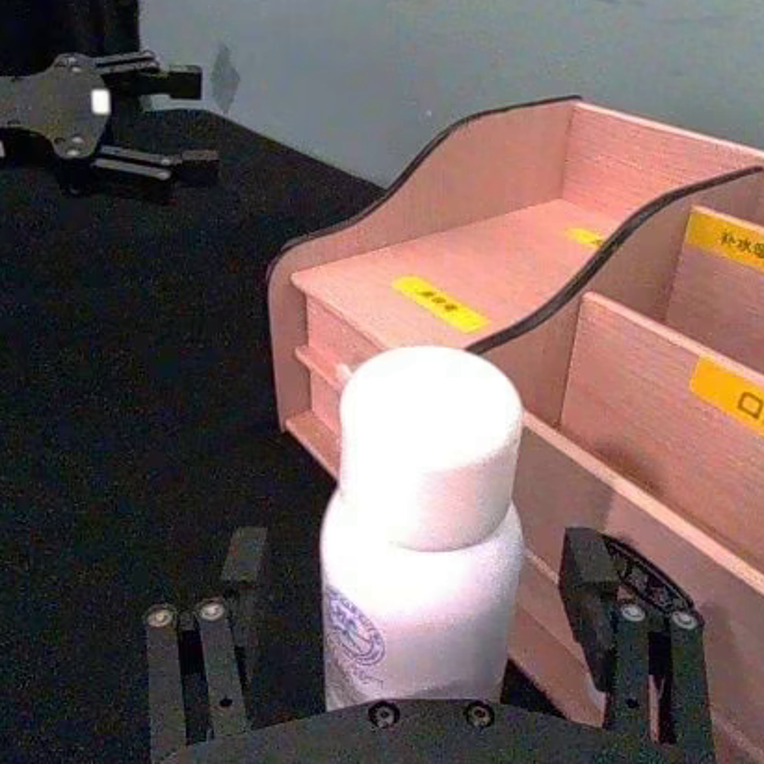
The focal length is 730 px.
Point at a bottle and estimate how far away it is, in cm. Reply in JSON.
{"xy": [421, 532], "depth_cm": 13.6}
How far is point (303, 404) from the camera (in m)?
0.353
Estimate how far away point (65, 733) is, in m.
0.226
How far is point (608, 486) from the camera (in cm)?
19.9
